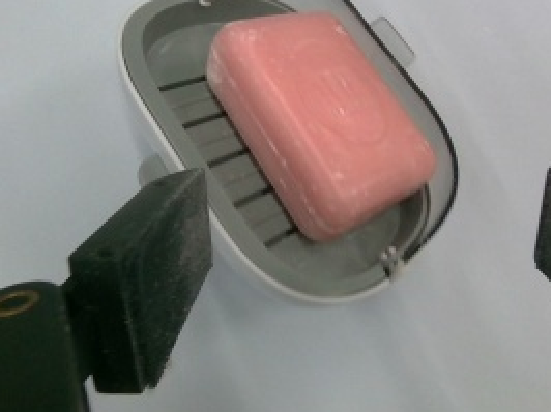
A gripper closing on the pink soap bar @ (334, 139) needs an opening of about 5cm.
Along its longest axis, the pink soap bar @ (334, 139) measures 8cm.
